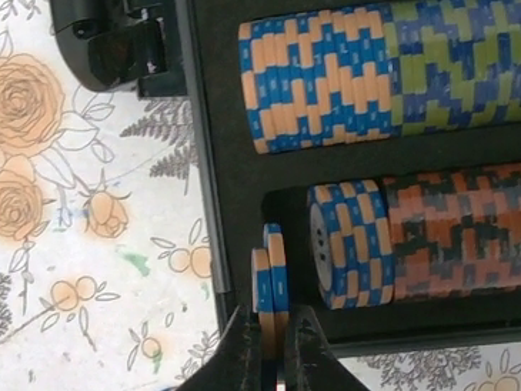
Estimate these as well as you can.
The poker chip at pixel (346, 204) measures 24 mm across.
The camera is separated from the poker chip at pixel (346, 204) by 181 mm.
